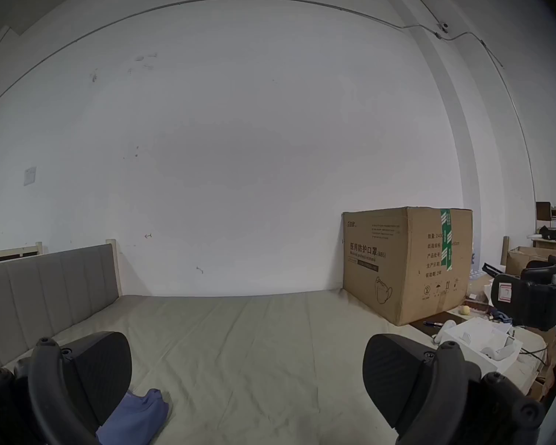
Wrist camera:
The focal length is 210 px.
Q1. How far is the point at 370,239 from me, looking through this camera, in feet? Round it.
A1. Approximately 3 feet

Q2. Estimate depth: the point at 360,157. (in feet) Round it.
A2. Approximately 5 feet

Q3. Determine whether the point at 168,315 is positioned farther from the camera than the point at 187,235. Return a boolean.
A3. False

Q4. Tell me the distance from the viewpoint to the point at 356,116. (in feet) Round it.
A4. Approximately 5 feet

